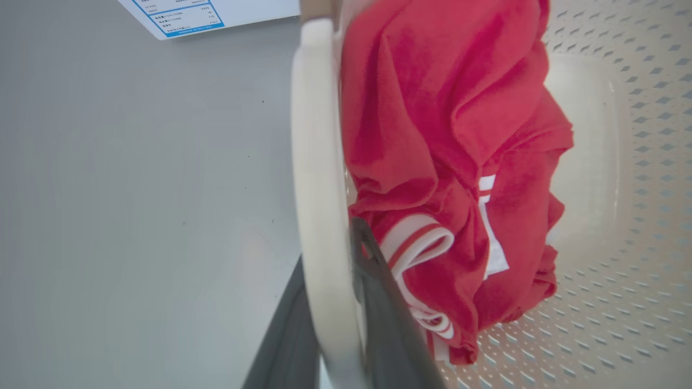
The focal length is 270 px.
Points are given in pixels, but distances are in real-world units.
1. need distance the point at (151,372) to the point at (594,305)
375 millimeters
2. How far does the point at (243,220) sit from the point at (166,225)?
68 millimeters
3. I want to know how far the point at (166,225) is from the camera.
231 millimeters
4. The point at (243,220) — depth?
232 millimeters
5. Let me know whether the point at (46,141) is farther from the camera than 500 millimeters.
No
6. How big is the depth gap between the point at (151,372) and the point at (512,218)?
94 millimeters
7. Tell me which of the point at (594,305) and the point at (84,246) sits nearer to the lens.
The point at (594,305)
